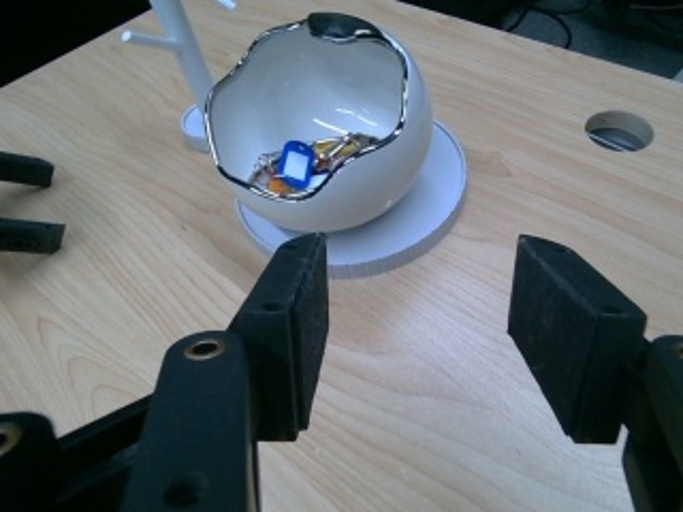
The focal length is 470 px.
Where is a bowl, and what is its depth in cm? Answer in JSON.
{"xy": [319, 122], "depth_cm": 32.7}
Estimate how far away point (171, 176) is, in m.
0.377
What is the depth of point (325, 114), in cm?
32.5
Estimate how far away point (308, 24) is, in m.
0.266
